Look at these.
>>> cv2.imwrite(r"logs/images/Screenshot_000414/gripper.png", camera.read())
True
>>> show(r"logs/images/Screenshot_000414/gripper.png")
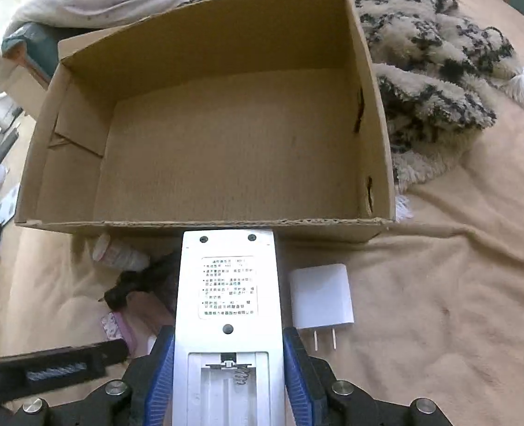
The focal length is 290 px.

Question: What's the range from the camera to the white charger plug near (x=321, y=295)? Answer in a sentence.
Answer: The white charger plug near (x=321, y=295) has a depth from the camera of 7.1 inches.

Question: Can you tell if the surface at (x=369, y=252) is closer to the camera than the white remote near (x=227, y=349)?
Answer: nope

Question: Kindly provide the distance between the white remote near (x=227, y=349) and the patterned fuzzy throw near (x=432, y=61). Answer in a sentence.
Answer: The real-world distance between the white remote near (x=227, y=349) and the patterned fuzzy throw near (x=432, y=61) is approximately 11.7 inches.

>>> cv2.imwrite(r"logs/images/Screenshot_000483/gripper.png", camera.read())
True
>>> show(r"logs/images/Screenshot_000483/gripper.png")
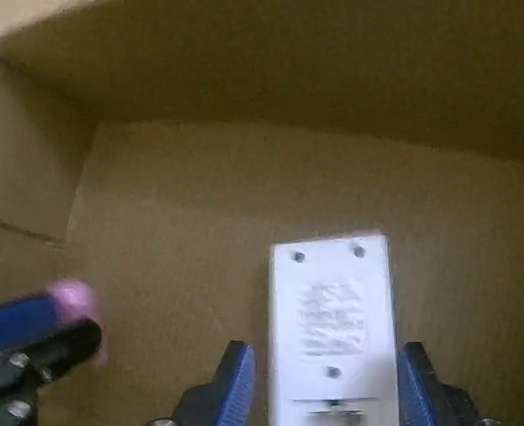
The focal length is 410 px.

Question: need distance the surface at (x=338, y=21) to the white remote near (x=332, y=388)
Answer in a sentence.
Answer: As the crow flies, the surface at (x=338, y=21) to the white remote near (x=332, y=388) is 4.8 inches.

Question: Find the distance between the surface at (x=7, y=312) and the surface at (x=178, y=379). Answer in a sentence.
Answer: The distance separating the surface at (x=7, y=312) and the surface at (x=178, y=379) is roughly 3.5 inches.

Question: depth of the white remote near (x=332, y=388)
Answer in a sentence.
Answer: From where the picture was taken, the white remote near (x=332, y=388) is about 5.4 inches away.

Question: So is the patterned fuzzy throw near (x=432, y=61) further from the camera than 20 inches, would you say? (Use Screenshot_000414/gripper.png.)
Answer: nope

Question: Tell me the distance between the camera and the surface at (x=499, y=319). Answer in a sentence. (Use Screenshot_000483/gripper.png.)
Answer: The distance between the lens and the surface at (x=499, y=319) is 5.4 inches.

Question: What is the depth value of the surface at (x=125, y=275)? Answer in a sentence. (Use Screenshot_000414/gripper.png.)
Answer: The z-distance from the camera to the surface at (x=125, y=275) is 8.8 inches.

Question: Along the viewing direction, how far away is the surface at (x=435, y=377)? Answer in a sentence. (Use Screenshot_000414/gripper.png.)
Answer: The camera sees the surface at (x=435, y=377) at a depth of 5.9 inches.

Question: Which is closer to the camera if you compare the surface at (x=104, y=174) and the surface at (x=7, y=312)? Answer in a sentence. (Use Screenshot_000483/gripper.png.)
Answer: From the camera's viewpoint, the closer of the surface at (x=104, y=174) and the surface at (x=7, y=312) is the surface at (x=7, y=312).

